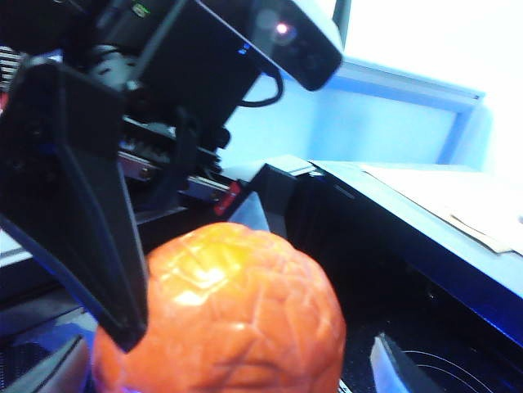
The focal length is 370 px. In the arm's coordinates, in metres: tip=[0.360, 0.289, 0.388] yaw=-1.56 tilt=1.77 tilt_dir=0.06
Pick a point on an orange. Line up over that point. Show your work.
Orange: pixel (221, 311)
Going straight down, the gripper lands at: (231, 340)
Offset right in the picture: about -0.005 m
Offset up in the picture: about -0.003 m
Picture right, in the arm's axes = (cos(yaw), sin(yaw)) = (cos(-1.56), sin(-1.56)) = (0.011, -1.000)
Picture up, in the arm's axes = (-sin(yaw), cos(yaw)) = (1.000, 0.011)
Move = offset right * picture right + offset up * picture up = -0.005 * (0.011, -1.000) + (-0.003) * (1.000, 0.011) = (-0.003, 0.005) m
Goal = tip + move = (0.360, 0.289) + (-0.003, 0.005) = (0.357, 0.294) m
Length of the move = sqrt((-0.003)^2 + 0.005^2) = 0.006 m
Lined up before moving (within 0.02 m)? 0.006 < 0.02, so yes
